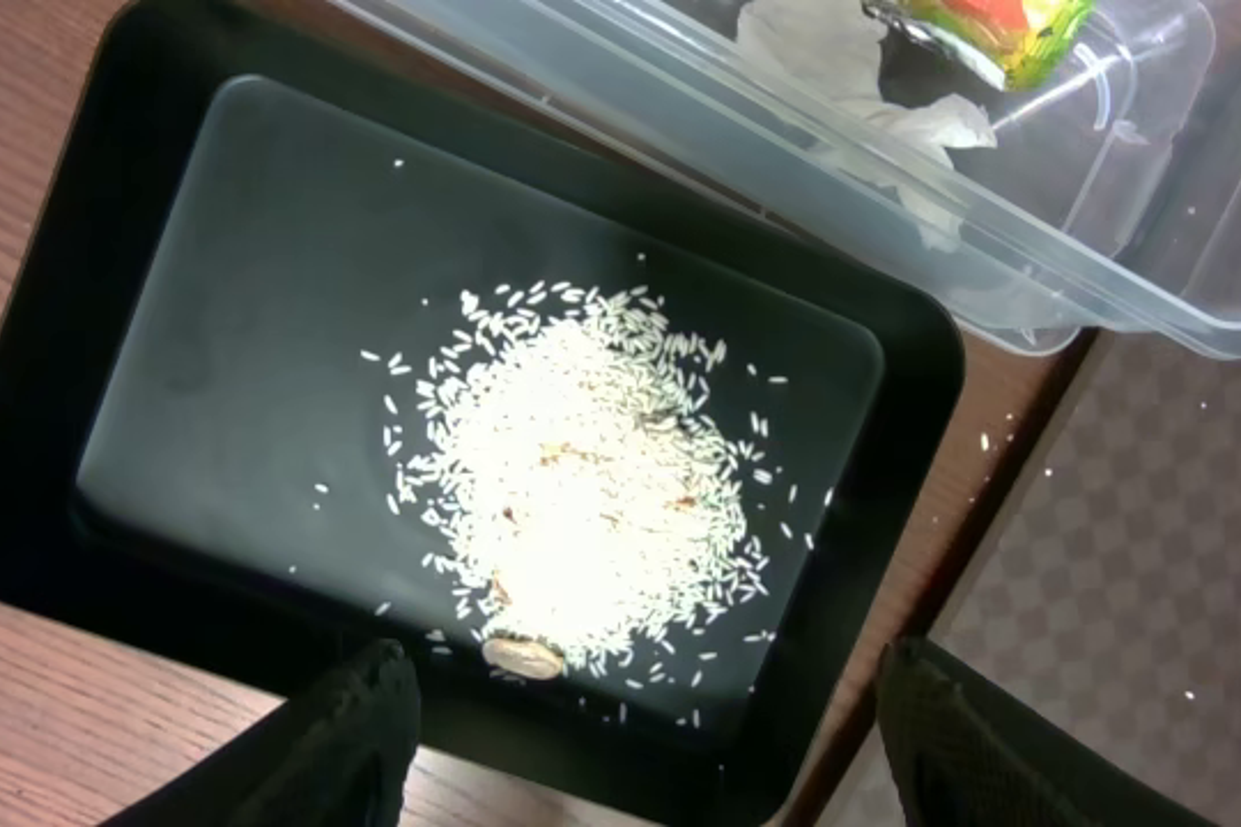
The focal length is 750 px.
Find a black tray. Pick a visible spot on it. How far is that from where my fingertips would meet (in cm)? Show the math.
Where the fingertips would meet: at (635, 678), depth ~ 9.5 cm
Black tray: at (214, 276), depth ~ 25.0 cm
Forward = object depth - fingertip depth = 25.0 - 9.5 = 15.5 cm
Right of the fingertips ~ -14.3 cm
Down from the fingertips ~ -8.0 cm
Distance = sqrt(forward**2 + right**2 + down**2) = sqrt(15.5**2 + (-14.3)**2 + (-8.0)**2) = 22.6 cm
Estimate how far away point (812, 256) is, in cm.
23.8
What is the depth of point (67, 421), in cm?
24.3
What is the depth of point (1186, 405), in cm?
27.9
